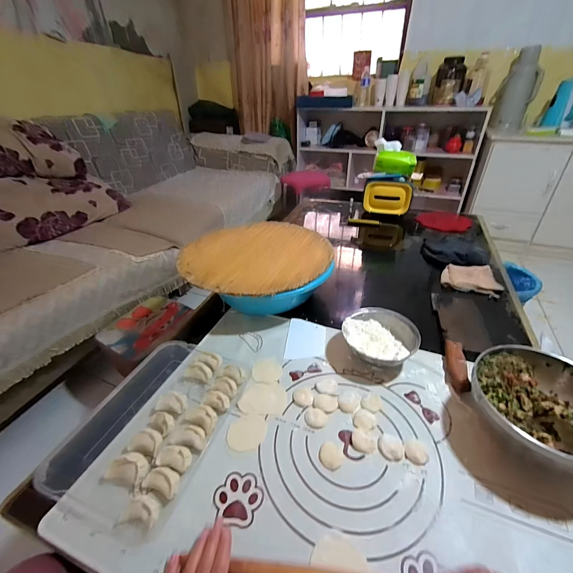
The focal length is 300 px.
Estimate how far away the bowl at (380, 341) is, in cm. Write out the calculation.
Endpoints: (343, 337), (420, 337)
Actual size ≈ 16.3 cm
Size in the image = 420 − 343 = 77 px
Depth = focal length × actual size / size in the image = 300 × 16.3 / 77 = 63.5 cm
